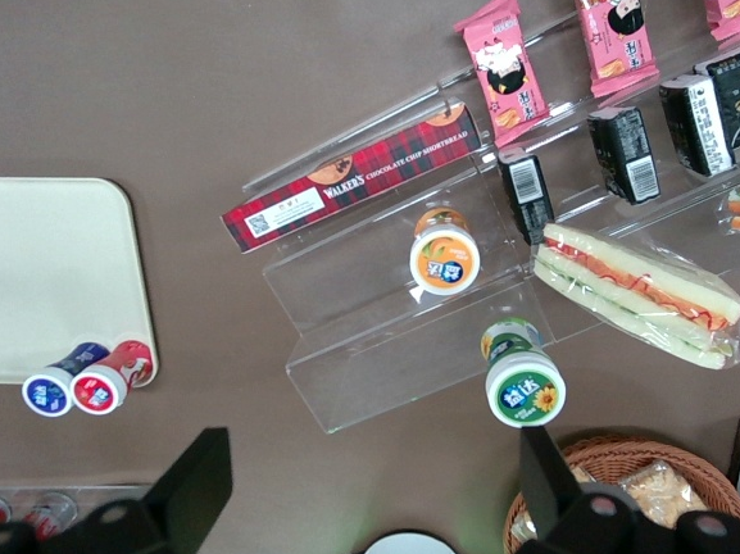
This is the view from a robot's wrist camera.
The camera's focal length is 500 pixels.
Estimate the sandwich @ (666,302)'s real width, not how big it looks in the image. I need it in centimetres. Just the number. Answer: 6
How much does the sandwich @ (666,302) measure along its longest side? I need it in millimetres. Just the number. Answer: 143
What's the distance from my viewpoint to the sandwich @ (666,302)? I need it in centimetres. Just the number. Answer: 33
